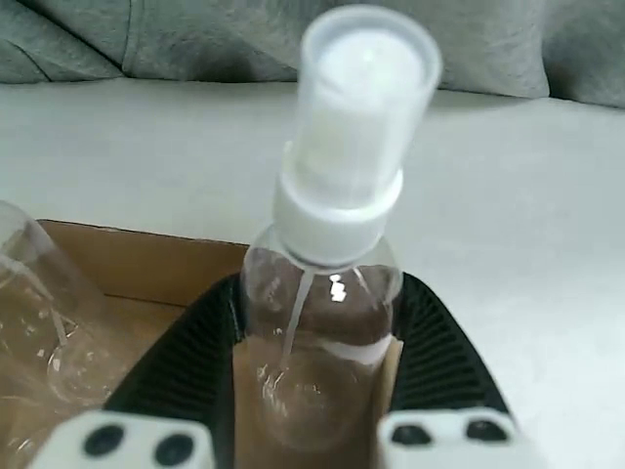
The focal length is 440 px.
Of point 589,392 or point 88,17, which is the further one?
point 88,17

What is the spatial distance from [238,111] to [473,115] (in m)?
0.17

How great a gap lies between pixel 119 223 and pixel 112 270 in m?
0.07

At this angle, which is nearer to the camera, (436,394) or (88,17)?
(436,394)

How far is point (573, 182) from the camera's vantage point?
0.874 feet

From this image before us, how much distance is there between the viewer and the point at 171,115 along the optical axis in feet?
1.08

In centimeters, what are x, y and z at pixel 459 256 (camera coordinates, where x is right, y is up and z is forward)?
(7.5, -1.2, 23.7)

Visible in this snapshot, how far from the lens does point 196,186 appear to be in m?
0.28

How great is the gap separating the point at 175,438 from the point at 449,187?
232 mm

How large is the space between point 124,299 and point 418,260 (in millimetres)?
150

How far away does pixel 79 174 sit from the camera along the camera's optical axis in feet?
0.96

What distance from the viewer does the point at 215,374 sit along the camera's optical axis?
9.8 cm

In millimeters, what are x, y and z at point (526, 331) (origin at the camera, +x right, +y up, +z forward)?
(97, -45, 208)

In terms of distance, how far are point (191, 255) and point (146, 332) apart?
0.161 feet

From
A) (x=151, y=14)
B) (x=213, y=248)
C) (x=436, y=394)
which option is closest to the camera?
(x=436, y=394)

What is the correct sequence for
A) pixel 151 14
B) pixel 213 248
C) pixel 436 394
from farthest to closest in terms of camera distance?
pixel 151 14 → pixel 213 248 → pixel 436 394

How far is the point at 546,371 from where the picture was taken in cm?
19.5

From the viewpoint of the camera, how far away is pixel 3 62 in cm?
34.2

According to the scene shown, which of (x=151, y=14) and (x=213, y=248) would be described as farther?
(x=151, y=14)

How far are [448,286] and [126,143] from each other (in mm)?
239

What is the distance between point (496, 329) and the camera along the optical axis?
209mm

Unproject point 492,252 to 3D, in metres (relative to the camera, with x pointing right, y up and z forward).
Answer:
(0.092, -0.010, 0.238)

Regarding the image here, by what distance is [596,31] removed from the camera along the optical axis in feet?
0.76
